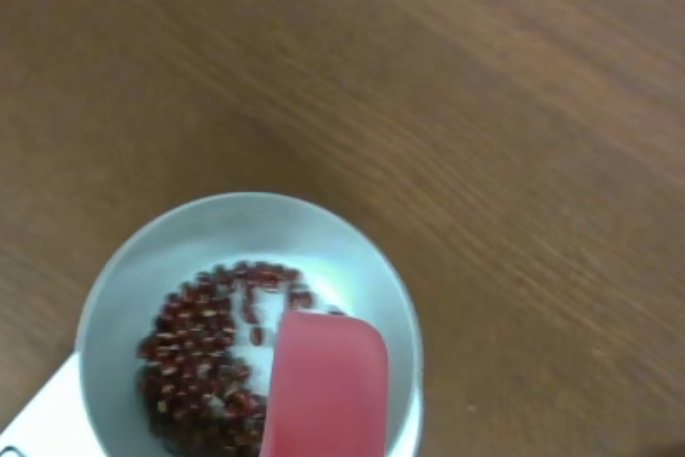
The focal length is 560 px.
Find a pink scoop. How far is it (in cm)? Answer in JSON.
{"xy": [324, 450], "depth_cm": 10.5}
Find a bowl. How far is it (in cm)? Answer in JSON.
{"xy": [227, 229], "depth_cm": 22.3}
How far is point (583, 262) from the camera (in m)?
0.293
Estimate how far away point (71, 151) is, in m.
0.305
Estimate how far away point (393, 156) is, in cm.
30.4
